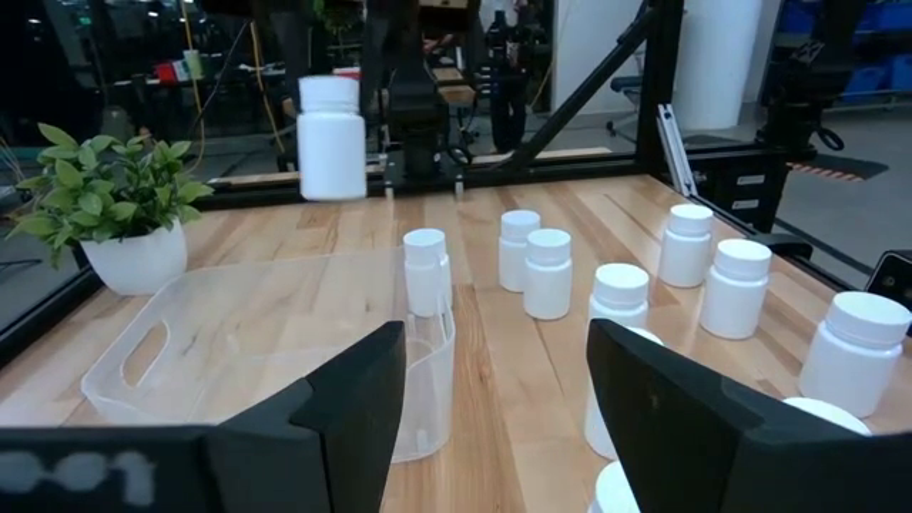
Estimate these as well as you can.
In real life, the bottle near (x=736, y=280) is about 7.6cm long.
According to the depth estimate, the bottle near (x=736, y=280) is 33.7cm from the camera.
